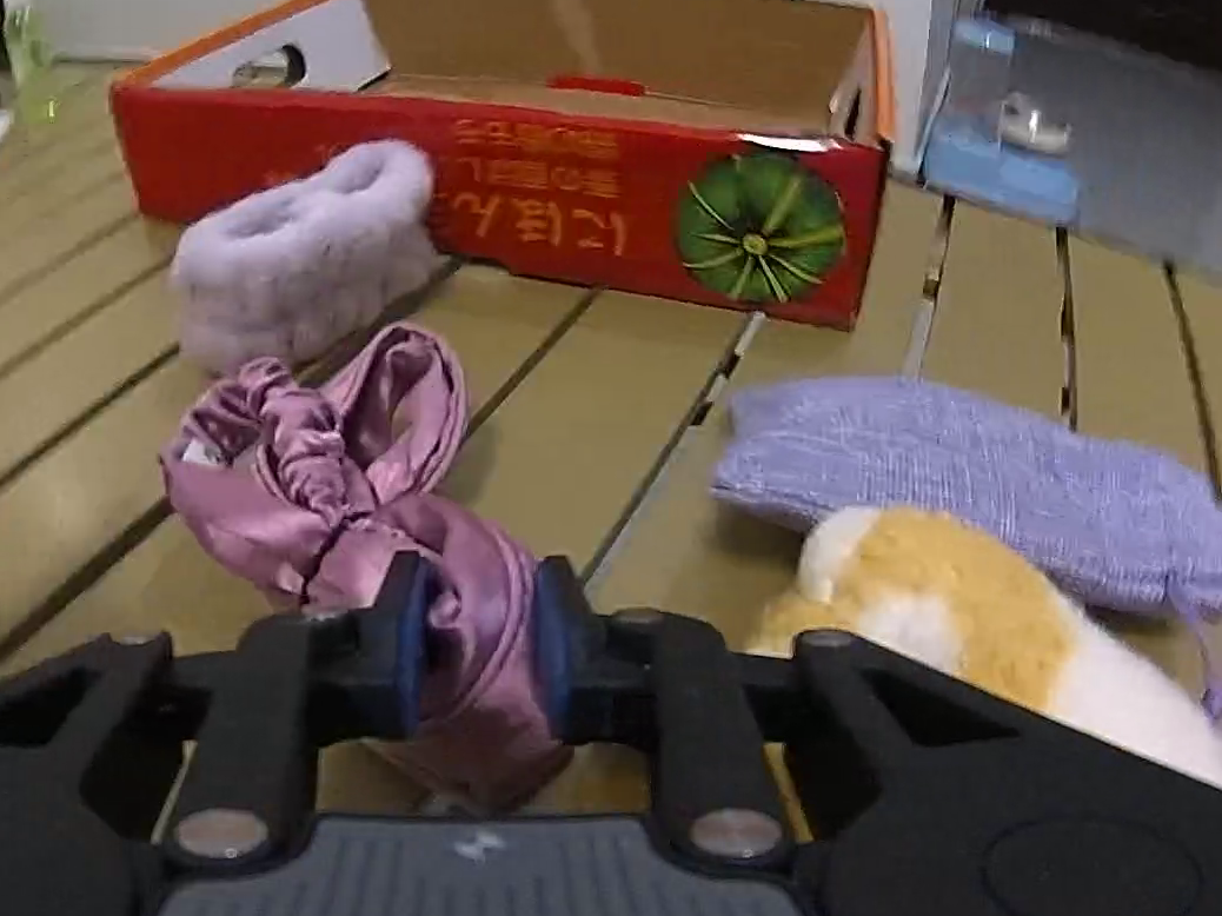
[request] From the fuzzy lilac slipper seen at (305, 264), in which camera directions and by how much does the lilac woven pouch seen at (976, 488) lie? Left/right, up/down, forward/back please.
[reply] Right 16.1 cm, down 5.7 cm, back 9.1 cm
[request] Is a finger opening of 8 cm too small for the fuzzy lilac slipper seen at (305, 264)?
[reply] No
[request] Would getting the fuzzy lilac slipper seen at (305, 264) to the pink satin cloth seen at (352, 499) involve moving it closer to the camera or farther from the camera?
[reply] Closer
